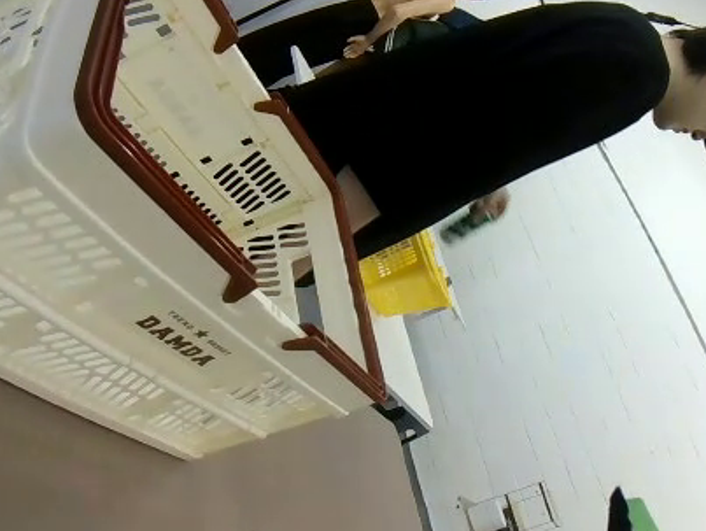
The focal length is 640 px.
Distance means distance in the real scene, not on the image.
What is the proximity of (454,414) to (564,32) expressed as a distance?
11.182 feet

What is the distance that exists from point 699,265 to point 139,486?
12.749 ft

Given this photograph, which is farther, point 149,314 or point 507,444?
point 507,444

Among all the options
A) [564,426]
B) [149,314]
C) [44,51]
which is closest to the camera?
[44,51]

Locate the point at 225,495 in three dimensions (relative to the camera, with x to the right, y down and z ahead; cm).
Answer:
(-15.1, 26.2, 69.0)

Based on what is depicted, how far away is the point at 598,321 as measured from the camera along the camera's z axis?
151.05 inches

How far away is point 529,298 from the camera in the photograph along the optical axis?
4097 millimetres

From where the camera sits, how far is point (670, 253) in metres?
3.72

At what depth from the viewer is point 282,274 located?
0.64m

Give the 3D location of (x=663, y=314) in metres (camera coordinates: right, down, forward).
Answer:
(1.945, 0.292, 3.658)

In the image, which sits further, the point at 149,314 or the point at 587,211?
the point at 587,211

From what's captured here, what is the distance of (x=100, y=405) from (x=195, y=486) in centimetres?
20.8

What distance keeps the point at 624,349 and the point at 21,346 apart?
12.654 feet

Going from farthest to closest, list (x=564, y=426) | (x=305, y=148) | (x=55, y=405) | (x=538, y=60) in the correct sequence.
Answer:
(x=564, y=426) → (x=538, y=60) → (x=305, y=148) → (x=55, y=405)

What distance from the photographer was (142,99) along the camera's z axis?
0.51 m

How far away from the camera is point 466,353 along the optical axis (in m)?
4.16

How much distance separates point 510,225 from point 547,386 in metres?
1.17

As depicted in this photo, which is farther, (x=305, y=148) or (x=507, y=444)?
(x=507, y=444)

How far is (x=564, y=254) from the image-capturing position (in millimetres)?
4091

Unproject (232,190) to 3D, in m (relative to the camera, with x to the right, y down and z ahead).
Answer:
(-0.121, -0.075, 0.623)

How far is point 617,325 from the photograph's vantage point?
3767 millimetres

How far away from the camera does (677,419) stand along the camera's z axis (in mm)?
3385

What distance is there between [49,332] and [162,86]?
0.23 meters
